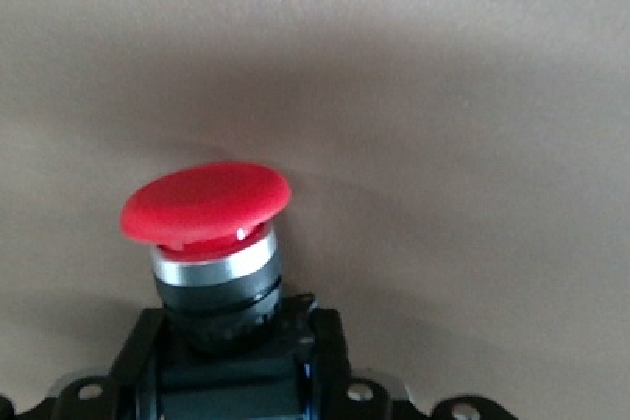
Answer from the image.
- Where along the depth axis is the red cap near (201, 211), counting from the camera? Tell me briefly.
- From where the picture was taken, the red cap near (201, 211) is about 13 cm away.
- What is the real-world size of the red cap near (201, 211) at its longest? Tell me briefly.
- The longest measurement of the red cap near (201, 211) is around 4 cm.
